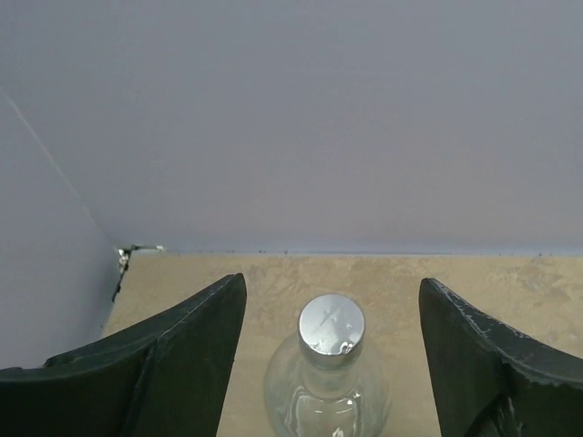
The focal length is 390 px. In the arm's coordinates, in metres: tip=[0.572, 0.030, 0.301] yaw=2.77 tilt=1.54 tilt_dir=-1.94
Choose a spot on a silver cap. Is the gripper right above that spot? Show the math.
Silver cap: at (331, 320)
Spot straight below the gripper: (330, 337)
Error right in the image ≈ 0.001 m
Error up in the image ≈ 0.008 m
Image right, in the arm's axes = (cos(yaw), sin(yaw)) = (cos(2.77), sin(2.77)) = (-0.932, 0.363)
Image up, in the arm's axes = (-sin(yaw), cos(yaw)) = (-0.363, -0.932)
Move = error right × image right + error up × image up = 0.001 × (-0.932, 0.363) + 0.008 × (-0.363, -0.932) = (-0.004, -0.007) m
Goal = tip + move = (0.572, 0.030) + (-0.004, -0.007) = (0.568, 0.023) m
Length of the move = √((-0.004)² + (-0.007)²) = 0.008 m
Lined up (within 0.02 m)? 0.008 < 0.02, so yes
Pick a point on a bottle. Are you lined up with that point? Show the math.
Bottle: at (336, 350)
Spot straight below the gripper: (330, 337)
Error right in the image ≈ 0.004 m
Error up in the image ≈ -0.007 m
Image right, in the arm's axes = (cos(yaw), sin(yaw)) = (cos(2.77), sin(2.77)) = (-0.932, 0.363)
Image up, in the arm's axes = (-sin(yaw), cos(yaw)) = (-0.363, -0.932)
Move = error right × image right + error up × image up = 0.004 × (-0.932, 0.363) + (-0.007) × (-0.363, -0.932) = (-0.001, 0.008) m
Goal = tip + move = (0.572, 0.030) + (-0.001, 0.008) = (0.571, 0.038) m
Length of the move = √((-0.001)² + 0.008²) = 0.008 m
Lined up (within 0.02 m)? 0.008 < 0.02, so yes
